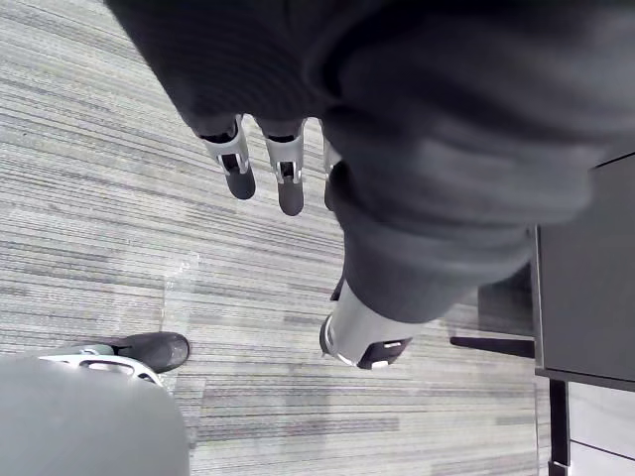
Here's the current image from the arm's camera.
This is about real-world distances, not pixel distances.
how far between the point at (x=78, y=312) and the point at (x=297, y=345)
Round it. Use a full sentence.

The 3D distance between the point at (x=78, y=312) and the point at (x=297, y=345) comes to 38 centimeters.

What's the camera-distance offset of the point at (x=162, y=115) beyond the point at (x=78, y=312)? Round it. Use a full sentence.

The range offset of the point at (x=162, y=115) beyond the point at (x=78, y=312) is 10 centimeters.

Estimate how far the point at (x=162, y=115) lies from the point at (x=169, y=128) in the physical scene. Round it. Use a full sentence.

distance from the point at (x=169, y=128) to the point at (x=162, y=115) is roughly 3 centimeters

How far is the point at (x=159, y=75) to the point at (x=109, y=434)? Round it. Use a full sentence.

A string stretched from the point at (x=159, y=75) to the point at (x=109, y=434) would measure 19 centimeters.

